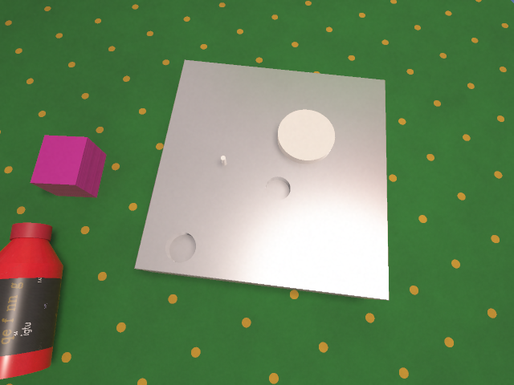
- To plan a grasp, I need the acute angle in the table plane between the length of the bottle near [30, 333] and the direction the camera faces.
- 5 degrees
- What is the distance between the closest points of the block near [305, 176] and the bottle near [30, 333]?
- 7.5 centimeters
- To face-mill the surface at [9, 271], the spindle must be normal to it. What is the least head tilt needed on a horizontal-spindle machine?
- 76 degrees
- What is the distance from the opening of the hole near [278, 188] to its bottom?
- 0.8 centimeters
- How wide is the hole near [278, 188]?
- 2.2 centimeters
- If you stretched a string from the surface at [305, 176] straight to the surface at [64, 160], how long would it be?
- 22.7 centimeters
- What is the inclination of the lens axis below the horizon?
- 72 degrees
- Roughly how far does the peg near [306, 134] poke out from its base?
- 0.8 centimeters
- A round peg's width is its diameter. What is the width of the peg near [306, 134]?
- 5.2 centimeters
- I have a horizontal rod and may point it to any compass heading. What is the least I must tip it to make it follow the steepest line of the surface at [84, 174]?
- 90 degrees
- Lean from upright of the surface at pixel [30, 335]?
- 34 degrees
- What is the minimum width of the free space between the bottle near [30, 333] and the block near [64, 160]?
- 3.6 centimeters
